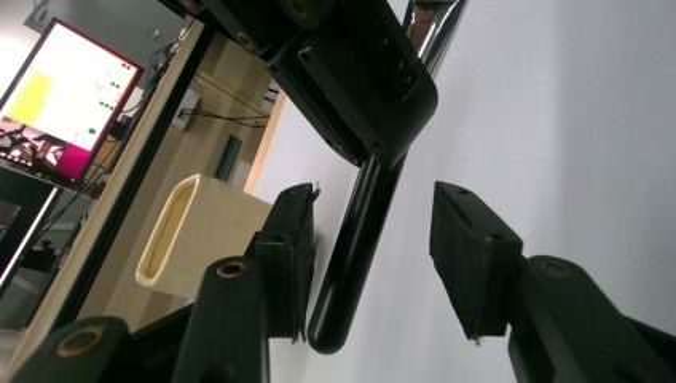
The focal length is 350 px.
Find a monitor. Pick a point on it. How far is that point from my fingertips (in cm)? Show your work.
Where the fingertips would meet: pixel (368, 214), depth ≈ 11.4 cm
Monitor: pixel (66, 94), depth ≈ 145.7 cm
Forward = object depth − fingertip depth = 145.7 − 11.4 = 134.3 cm
Right of the fingertips ≈ -116.8 cm
Down from the fingertips ≈ -41.7 cm
Distance = √(forward² + right² + down²) = √(134.3² + (-116.8)² + (-41.7)²) = 182.8 cm
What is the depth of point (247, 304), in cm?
6.1
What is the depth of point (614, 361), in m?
0.04
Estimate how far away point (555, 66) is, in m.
0.19
